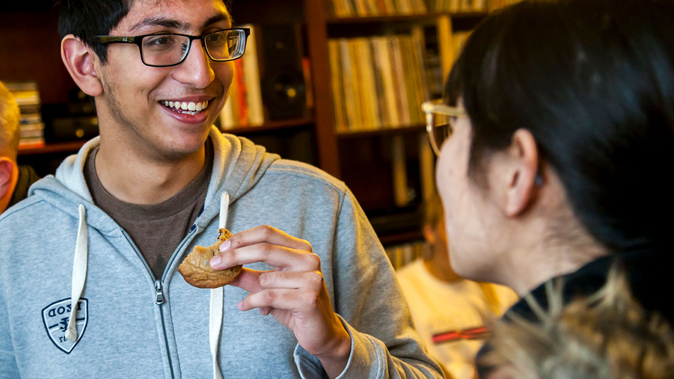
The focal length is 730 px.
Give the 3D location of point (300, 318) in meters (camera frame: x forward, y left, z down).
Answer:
(1.11, 0.06, 0.20)

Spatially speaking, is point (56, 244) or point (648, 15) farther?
point (56, 244)

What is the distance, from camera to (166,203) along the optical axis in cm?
141

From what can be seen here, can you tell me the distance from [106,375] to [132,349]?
0.06 m

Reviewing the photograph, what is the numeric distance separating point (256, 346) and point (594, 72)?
82 centimetres

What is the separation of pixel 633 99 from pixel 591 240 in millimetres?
154

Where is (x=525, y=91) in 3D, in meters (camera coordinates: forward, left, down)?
(0.73, -0.19, -0.10)

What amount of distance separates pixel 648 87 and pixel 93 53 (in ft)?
3.47

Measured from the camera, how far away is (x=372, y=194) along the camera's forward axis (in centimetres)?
384

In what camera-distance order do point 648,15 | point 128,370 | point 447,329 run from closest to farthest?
point 648,15 → point 128,370 → point 447,329

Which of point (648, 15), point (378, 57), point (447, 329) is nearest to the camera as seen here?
point (648, 15)

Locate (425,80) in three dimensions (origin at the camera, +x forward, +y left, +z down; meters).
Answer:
(3.54, -0.43, -0.53)

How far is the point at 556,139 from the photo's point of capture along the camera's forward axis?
2.38ft

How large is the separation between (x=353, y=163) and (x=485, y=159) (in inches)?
118

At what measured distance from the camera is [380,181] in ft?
12.7

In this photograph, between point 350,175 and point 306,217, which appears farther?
point 350,175

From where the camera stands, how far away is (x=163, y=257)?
1.37 m

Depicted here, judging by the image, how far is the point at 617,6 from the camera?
72 cm

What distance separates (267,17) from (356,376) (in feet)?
8.27

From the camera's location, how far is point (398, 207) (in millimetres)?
3552

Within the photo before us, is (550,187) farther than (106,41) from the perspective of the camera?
No

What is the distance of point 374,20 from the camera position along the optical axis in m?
3.47

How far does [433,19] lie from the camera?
3.56 metres
